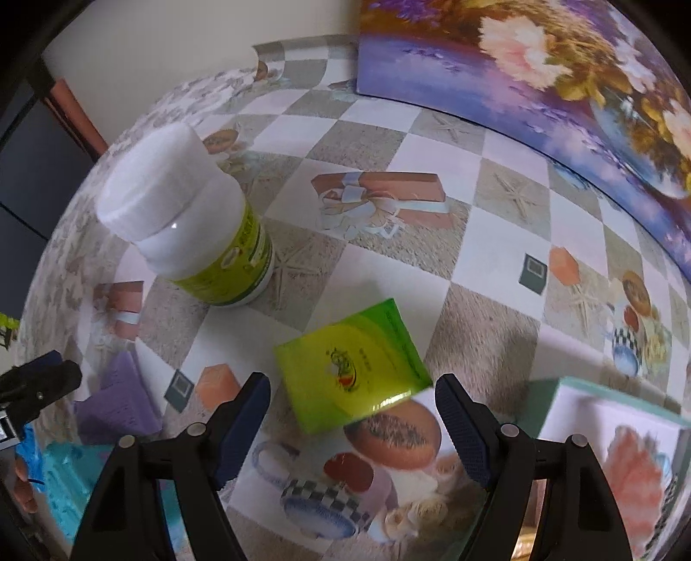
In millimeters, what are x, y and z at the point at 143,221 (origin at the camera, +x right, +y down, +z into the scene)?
(-70, -28, 67)

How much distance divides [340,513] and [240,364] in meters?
0.105

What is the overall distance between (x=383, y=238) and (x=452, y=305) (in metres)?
0.059

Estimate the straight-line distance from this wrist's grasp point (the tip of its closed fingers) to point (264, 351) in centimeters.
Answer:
5.4

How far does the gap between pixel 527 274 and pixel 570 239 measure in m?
0.064

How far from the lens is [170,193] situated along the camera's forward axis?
0.068 m

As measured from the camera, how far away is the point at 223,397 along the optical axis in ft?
0.453

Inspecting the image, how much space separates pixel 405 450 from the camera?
0.122 meters

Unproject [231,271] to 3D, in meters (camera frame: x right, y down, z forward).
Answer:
(-0.056, -0.015, 0.116)

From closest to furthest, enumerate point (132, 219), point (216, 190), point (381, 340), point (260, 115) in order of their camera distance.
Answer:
point (132, 219) < point (216, 190) < point (381, 340) < point (260, 115)

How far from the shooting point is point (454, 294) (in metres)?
0.146

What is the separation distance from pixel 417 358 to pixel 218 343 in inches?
4.60

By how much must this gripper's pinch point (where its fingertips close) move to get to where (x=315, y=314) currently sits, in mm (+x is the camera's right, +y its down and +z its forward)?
(-21, -31, 20)

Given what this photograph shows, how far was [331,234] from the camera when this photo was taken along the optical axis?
0.540ft

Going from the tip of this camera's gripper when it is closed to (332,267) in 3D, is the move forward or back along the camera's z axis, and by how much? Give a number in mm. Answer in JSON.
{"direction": "forward", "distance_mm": 28}

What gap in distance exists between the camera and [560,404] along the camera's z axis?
0.114m

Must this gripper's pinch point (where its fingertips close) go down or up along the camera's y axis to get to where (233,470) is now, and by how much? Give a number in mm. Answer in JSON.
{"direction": "down", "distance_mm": 17}

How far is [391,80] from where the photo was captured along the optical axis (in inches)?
7.53

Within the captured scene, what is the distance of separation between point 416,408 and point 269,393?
0.075 meters

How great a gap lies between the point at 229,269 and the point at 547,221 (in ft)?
0.711

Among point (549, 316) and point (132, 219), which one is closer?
point (132, 219)

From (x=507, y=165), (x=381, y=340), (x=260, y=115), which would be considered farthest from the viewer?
(x=260, y=115)

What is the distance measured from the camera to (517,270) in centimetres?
14.6

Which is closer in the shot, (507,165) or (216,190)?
(216,190)

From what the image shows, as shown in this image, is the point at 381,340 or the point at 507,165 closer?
the point at 381,340

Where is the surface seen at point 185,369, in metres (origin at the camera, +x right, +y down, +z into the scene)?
(-0.107, 0.043, 0.145)

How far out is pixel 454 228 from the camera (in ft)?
0.520
